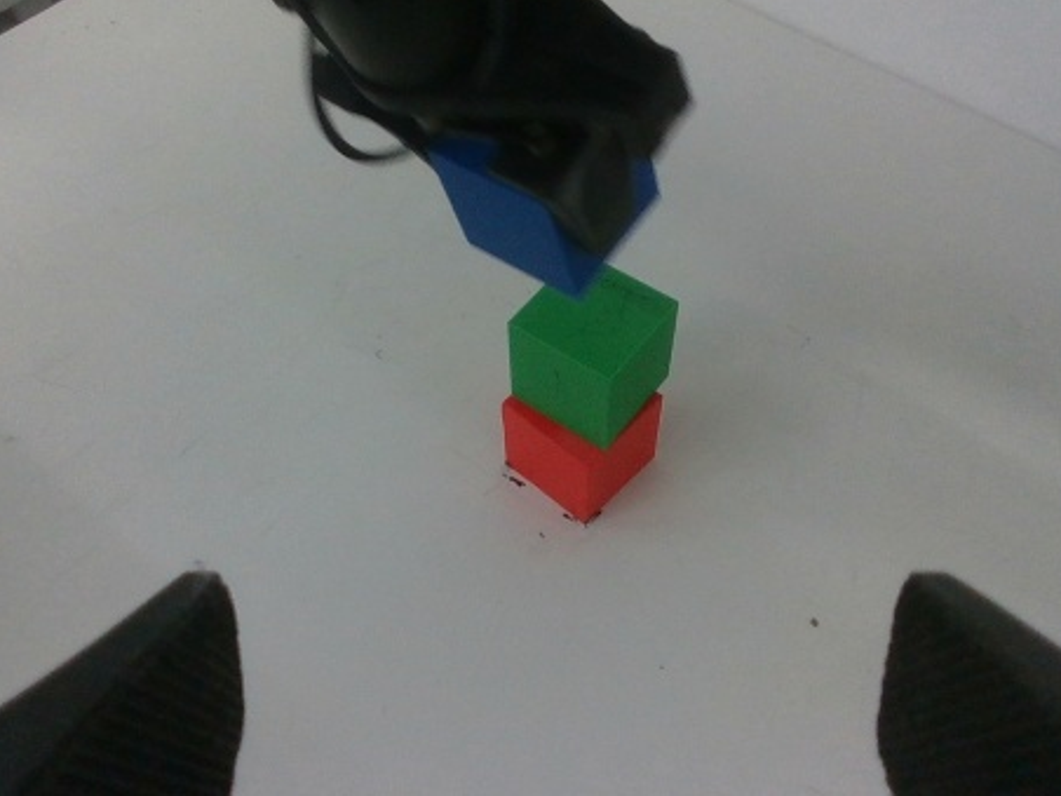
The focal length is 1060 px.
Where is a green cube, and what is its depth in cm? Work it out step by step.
Location: (590, 346)
Edge pixels: (548, 416), (631, 277)
Span in pixels = sqrt((631 - 548)^2 + (416 - 277)^2) = 162 px
True span ≈ 6.8 cm
Depth = focal length * true span / span in pixels = 1060 * 6.8 / 162 = 44.5 cm
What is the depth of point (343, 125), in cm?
62.9
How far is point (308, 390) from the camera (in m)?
0.53
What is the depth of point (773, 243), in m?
0.58
